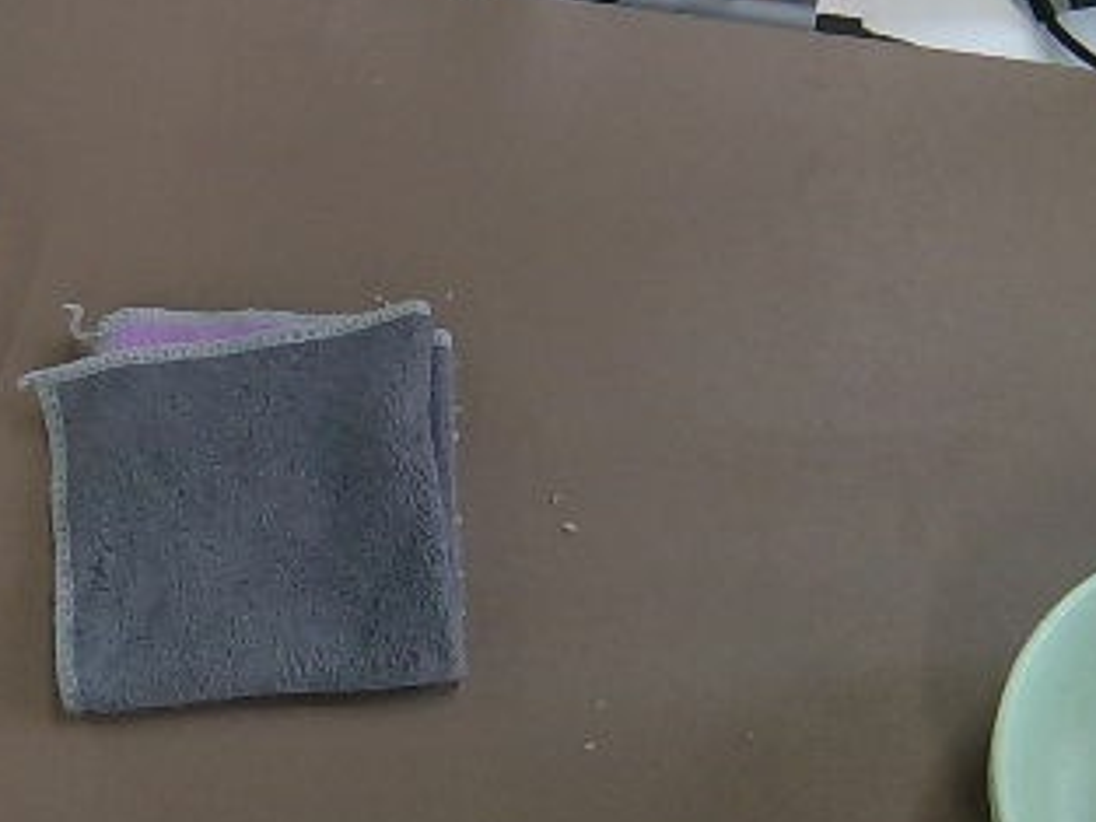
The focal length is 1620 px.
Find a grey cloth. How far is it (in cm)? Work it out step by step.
Position in the image: (257, 526)
Edge pixels: (54, 516), (452, 483)
Span in pixels = √((452 − 54)² + (516 − 483)²) = 399 px
Real span ≈ 12.4 cm
Distance from the camera = focal length × real span ÷ span in pixels = 1620 × 12.4 ÷ 399 = 50.3 cm
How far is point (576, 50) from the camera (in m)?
0.559
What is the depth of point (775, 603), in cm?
48.4
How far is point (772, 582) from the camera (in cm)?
48.7
